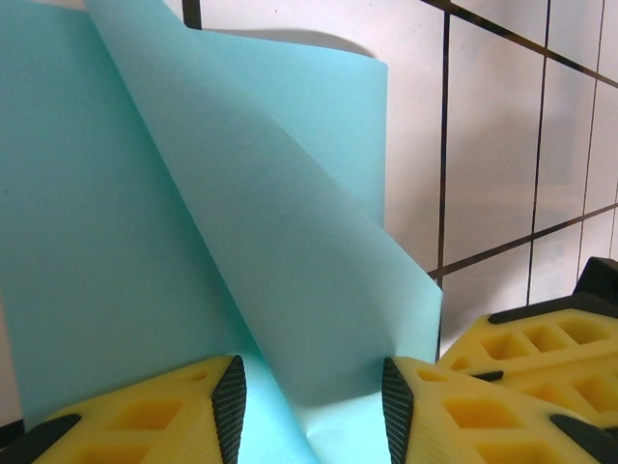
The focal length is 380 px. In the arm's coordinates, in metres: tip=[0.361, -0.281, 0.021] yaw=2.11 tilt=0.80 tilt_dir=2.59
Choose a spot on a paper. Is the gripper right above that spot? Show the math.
Paper: at (117, 295)
Spot straight below the gripper: (307, 370)
Error right in the image ≈ -0.040 m
Error up in the image ≈ 0.024 m
Image right, in the arm's axes = (cos(yaw), sin(yaw)) = (cos(2.11), sin(2.11)) = (-0.513, 0.858)
Image up, in the arm's axes = (-sin(yaw), cos(yaw)) = (-0.858, -0.513)
Move = error right × image right + error up × image up = -0.040 × (-0.513, 0.858) + 0.024 × (-0.858, -0.513) = (0.000, -0.047) m
Target = tip + move = (0.361, -0.281) + (0.000, -0.047) = (0.361, -0.328) m
Distance to move = √(0.000² + (-0.047)²) = 0.047 m
Lined up (within 0.02 m)? 0.047 ≥ 0.02, so no
